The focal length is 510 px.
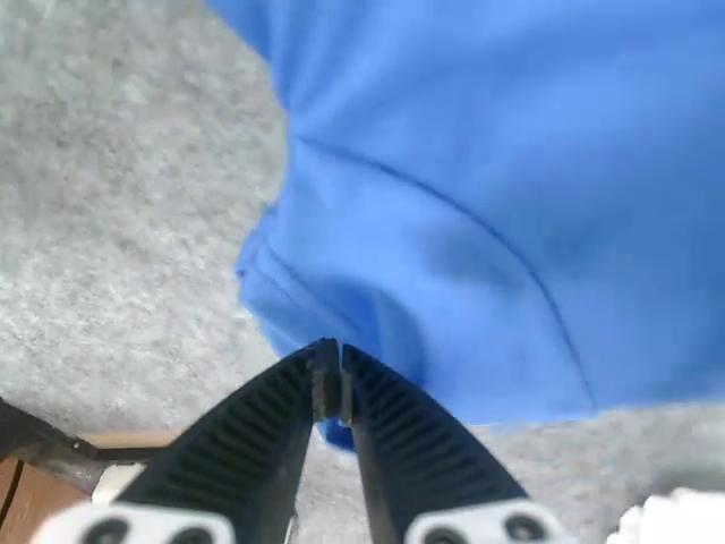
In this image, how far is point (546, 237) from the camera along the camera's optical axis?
0.15 metres

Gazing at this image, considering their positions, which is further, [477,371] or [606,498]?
[606,498]

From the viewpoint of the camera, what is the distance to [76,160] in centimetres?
15.3

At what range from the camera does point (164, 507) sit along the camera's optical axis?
0.256 feet

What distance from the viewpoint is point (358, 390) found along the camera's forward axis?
0.372 feet

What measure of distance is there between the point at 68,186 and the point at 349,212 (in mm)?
90

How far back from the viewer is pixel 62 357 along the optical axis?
21.3cm

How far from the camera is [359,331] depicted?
0.514 feet

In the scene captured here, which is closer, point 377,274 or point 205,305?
point 377,274

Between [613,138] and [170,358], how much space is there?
0.574ft

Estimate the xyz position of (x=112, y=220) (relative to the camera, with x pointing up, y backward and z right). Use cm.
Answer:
(1.7, -16.5, -8.4)

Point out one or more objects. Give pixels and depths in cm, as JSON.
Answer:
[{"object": "blue shirt", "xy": [486, 169], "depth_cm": 13.9}]

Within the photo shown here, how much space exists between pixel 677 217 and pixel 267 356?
0.14 m

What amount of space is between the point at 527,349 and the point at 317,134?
96 millimetres

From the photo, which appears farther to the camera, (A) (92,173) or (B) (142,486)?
(A) (92,173)

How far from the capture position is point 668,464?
20.9 cm

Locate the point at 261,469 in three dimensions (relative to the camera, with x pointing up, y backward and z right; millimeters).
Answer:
(-34, -88, -19)

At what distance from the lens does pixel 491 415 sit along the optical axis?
18.3cm
